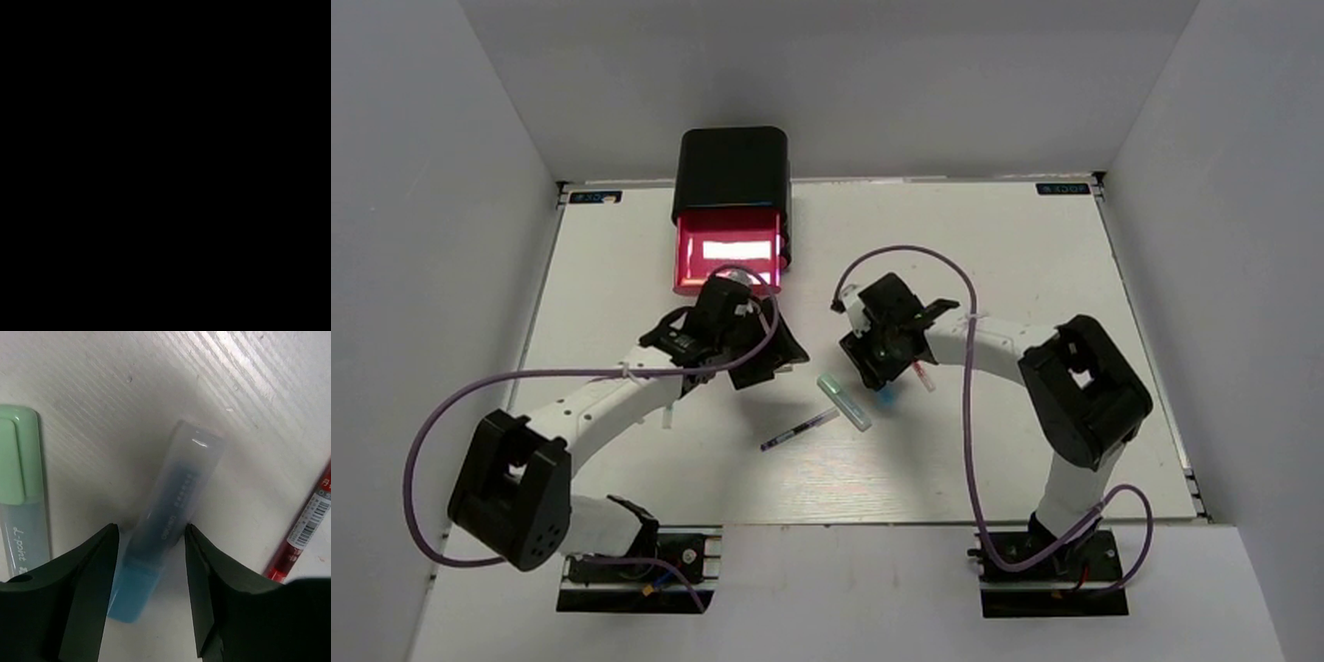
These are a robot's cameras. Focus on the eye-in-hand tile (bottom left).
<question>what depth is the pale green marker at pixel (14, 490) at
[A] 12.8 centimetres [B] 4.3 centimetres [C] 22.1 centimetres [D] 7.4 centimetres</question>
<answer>A</answer>
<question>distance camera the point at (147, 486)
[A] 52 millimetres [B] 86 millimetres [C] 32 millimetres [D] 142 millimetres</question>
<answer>D</answer>
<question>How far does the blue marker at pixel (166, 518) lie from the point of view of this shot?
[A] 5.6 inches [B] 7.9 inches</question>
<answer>A</answer>
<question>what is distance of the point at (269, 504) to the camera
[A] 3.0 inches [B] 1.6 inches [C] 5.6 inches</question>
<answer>C</answer>
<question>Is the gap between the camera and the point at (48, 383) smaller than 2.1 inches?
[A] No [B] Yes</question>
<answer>A</answer>
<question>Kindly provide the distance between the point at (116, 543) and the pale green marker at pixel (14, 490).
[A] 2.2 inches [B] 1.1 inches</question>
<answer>A</answer>
